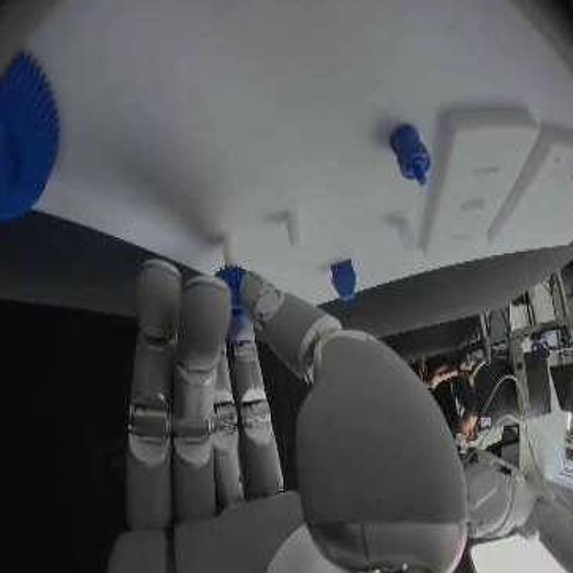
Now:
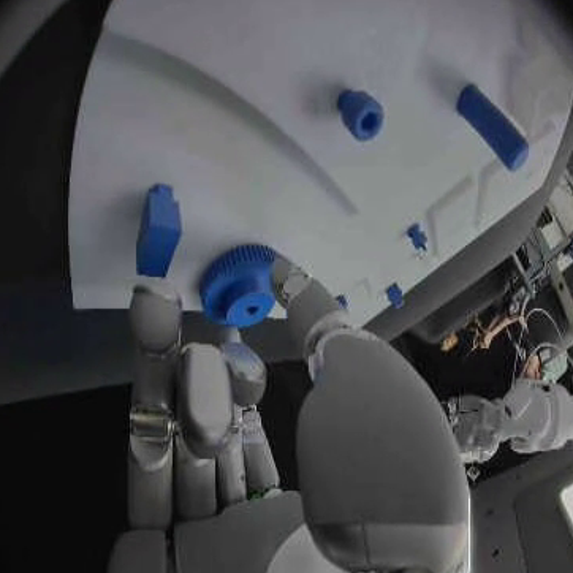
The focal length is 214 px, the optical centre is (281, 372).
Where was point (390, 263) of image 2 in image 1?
[344, 205]
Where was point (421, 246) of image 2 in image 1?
[416, 172]
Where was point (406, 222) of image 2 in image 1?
[392, 103]
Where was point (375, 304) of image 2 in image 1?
[313, 286]
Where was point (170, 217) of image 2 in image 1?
moved
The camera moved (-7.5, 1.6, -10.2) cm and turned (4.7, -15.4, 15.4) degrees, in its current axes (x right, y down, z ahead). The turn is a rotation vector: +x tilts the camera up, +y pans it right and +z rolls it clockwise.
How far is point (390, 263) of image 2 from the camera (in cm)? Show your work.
In image 1: (344, 205)
Lens distortion: too large to triangulate
Depth ≈ 20.3 cm
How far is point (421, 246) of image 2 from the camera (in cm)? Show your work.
In image 1: (416, 172)
Lens distortion: too large to triangulate
Depth ≈ 15.6 cm
